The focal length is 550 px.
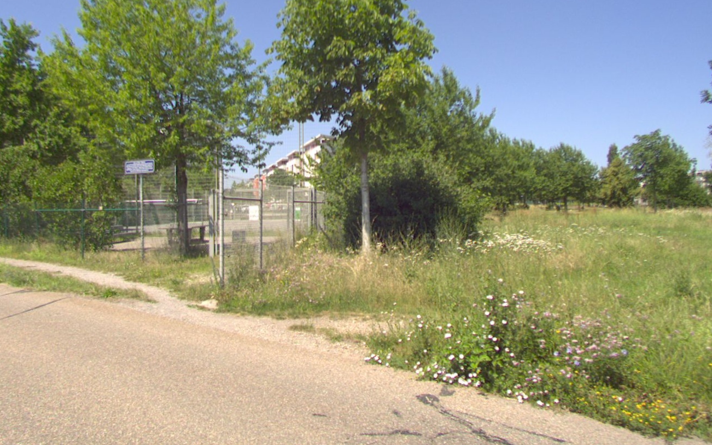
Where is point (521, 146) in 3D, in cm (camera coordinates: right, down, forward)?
(2086, -942, 7171)

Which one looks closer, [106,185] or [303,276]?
[303,276]

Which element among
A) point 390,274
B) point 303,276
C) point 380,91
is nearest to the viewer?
point 303,276

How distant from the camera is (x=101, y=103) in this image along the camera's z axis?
14702mm

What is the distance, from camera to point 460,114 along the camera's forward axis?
29.9m

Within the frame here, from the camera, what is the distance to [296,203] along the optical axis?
1393 cm

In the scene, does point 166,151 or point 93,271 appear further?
point 166,151

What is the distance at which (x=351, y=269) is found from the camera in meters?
9.96

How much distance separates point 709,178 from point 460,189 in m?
82.9

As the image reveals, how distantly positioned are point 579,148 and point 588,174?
12.2 feet

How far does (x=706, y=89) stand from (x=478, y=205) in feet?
48.6

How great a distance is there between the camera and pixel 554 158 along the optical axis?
7540 cm

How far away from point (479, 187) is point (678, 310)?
27.2ft

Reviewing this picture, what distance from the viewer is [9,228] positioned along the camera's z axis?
73.2 feet

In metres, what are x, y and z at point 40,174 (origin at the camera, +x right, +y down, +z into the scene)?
(-13.27, -1.94, 21.63)

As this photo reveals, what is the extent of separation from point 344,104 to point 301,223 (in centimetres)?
481

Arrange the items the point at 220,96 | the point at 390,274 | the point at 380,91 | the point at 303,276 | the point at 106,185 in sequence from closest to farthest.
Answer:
the point at 303,276 < the point at 390,274 < the point at 380,91 < the point at 220,96 < the point at 106,185

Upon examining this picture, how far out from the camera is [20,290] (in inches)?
380

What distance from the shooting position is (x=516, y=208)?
44.3ft

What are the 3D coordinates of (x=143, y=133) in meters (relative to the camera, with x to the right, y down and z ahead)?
(-6.15, -2.50, 15.15)

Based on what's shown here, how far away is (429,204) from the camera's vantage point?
44.3 ft

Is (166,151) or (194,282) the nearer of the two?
(194,282)

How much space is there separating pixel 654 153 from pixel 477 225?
43245mm
